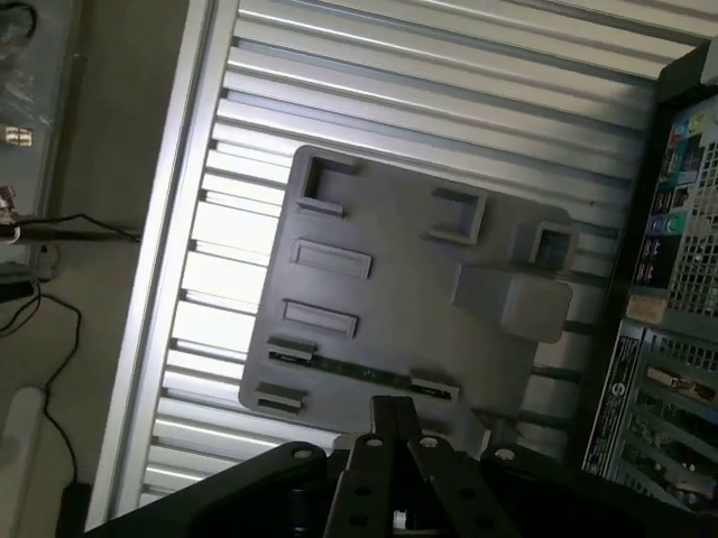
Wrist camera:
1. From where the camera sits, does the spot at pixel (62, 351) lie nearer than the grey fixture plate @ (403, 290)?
No.
